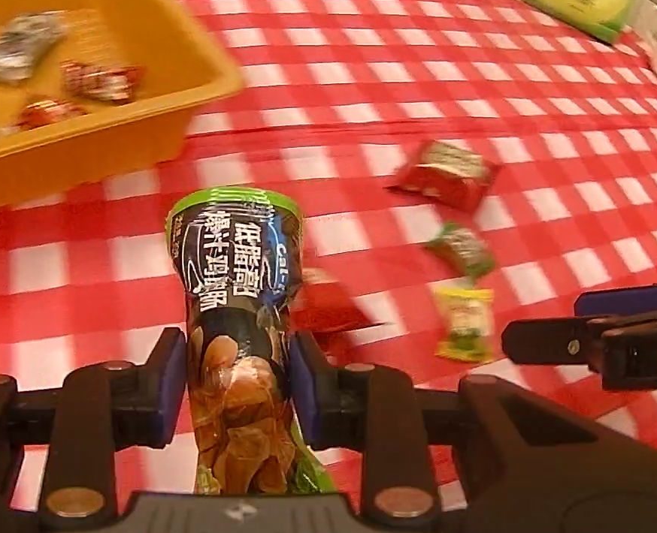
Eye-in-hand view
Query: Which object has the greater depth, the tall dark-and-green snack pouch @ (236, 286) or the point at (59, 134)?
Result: The point at (59, 134), I'd say.
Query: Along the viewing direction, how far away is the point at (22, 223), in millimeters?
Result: About 279 mm from the camera.
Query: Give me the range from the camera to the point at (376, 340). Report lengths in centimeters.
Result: I'd estimate 29.0 cm.
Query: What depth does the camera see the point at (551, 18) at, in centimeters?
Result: It's about 61.8 cm away.
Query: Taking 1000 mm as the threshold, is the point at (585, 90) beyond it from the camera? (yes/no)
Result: no
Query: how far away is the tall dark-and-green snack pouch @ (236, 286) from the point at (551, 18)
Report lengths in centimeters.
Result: Just about 63.9 cm.
